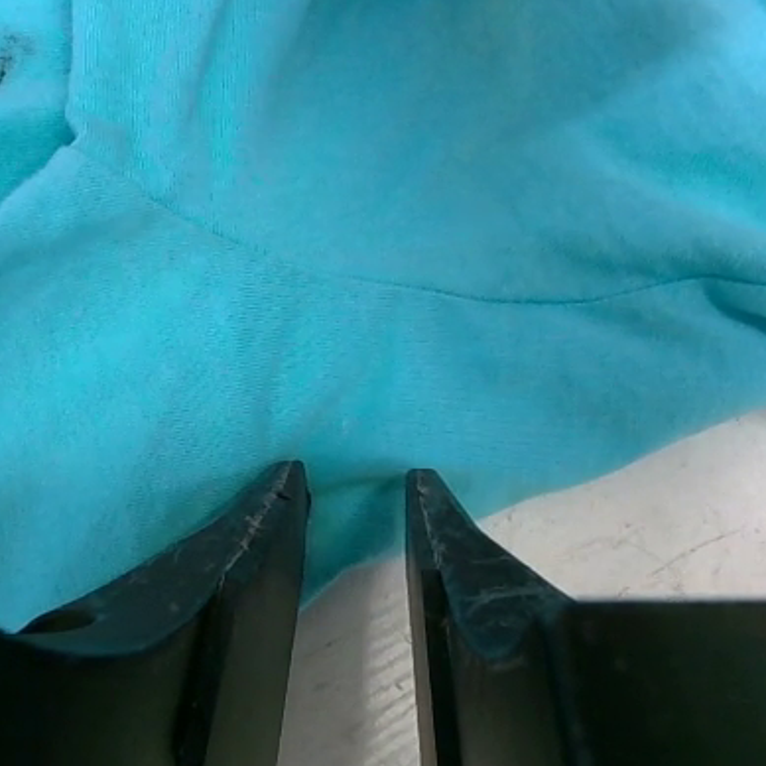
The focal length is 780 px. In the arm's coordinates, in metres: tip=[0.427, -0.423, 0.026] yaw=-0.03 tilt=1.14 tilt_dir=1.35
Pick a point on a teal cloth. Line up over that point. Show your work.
Teal cloth: pixel (150, 207)
Where the gripper would land: (350, 484)
Gap right in the picture: about -0.041 m
Gap up in the picture: about 0.049 m
Picture right, in the arm's axes = (cos(yaw), sin(yaw)) = (cos(-0.03), sin(-0.03)) = (1.000, -0.030)
Picture up, in the arm's axes = (-sin(yaw), cos(yaw)) = (0.030, 1.000)
Move = gap right * picture right + gap up * picture up = -0.041 * (1.000, -0.030) + 0.049 * (0.030, 1.000) = (-0.040, 0.050) m
Goal = tip + move = (0.427, -0.423) + (-0.040, 0.050) = (0.387, -0.373) m
Length of the move = sqrt((-0.040)^2 + 0.050^2) = 0.064 m
Lined up to begin with (within 0.02 m)? 0.064 >= 0.02, so no
